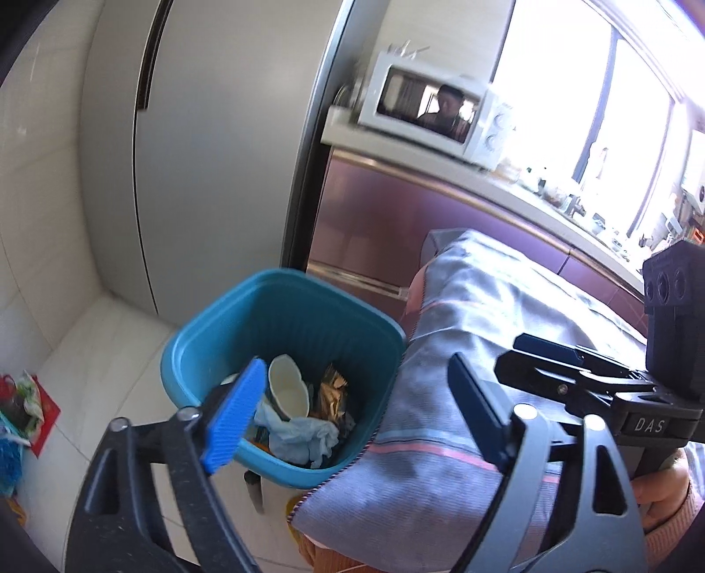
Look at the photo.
Input: What depth would a depth sensor at the camera report for the blue bin seen at (x=211, y=335)?
Output: about 0.242 m
Input: From the camera's point of view, how much farther is the point at (x=351, y=91) than the point at (x=367, y=340)?
Output: about 0.352 m
Input: Report the depth value at the cloth-covered tabletop seen at (x=485, y=318).
Output: about 0.239 m
Input: Tell me by how much the point at (x=372, y=130) is farther from the camera than the point at (x=197, y=338).
Output: about 0.451 m
Input: Please tell me the depth of the point at (x=138, y=180) as seen from the camera.
Output: about 0.549 m
Input: So which is further, the point at (x=470, y=109) or the point at (x=164, y=274)?
Output: the point at (x=164, y=274)
